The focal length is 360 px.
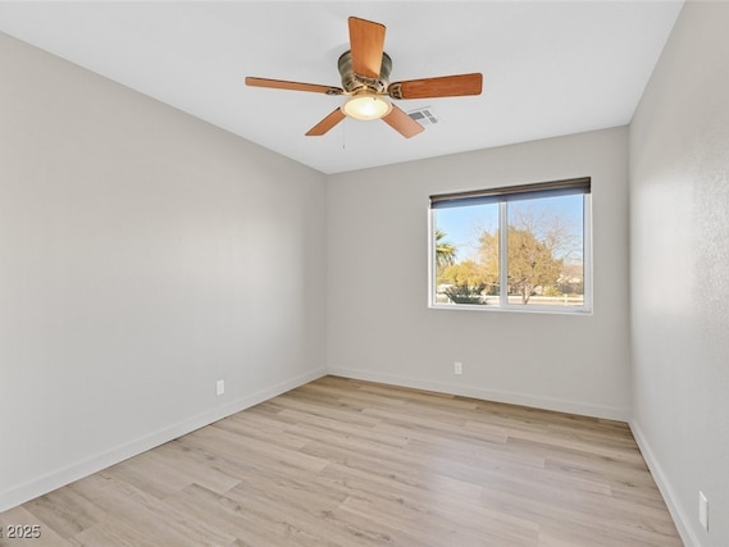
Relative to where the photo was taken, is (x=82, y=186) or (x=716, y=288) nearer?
(x=716, y=288)

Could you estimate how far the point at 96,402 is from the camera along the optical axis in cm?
232

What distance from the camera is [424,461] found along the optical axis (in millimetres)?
2371

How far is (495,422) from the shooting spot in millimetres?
2948

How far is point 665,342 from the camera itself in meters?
1.90

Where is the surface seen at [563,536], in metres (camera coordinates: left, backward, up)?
(-0.96, -1.70, -1.27)

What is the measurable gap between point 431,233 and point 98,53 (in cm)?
297

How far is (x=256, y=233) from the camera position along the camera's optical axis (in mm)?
3465

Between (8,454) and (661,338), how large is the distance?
3.60 m

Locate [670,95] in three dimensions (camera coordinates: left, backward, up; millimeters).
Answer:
(-1600, -1811, 930)

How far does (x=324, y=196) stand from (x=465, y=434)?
3031 millimetres

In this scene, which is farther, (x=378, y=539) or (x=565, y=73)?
(x=565, y=73)

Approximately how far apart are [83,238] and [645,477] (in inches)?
147

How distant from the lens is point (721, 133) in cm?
128

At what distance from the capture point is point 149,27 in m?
1.91

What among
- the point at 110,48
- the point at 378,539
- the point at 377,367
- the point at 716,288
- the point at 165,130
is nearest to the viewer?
the point at 716,288

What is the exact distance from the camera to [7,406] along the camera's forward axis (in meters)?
1.95

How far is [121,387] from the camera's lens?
244 cm

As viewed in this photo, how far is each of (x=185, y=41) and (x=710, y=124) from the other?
253cm

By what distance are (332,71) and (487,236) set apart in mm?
2185

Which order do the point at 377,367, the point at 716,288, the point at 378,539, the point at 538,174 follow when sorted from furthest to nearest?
the point at 377,367
the point at 538,174
the point at 378,539
the point at 716,288

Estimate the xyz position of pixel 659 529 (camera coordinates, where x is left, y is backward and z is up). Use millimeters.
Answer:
(-1445, -1702, -1255)

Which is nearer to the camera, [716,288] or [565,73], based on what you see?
[716,288]
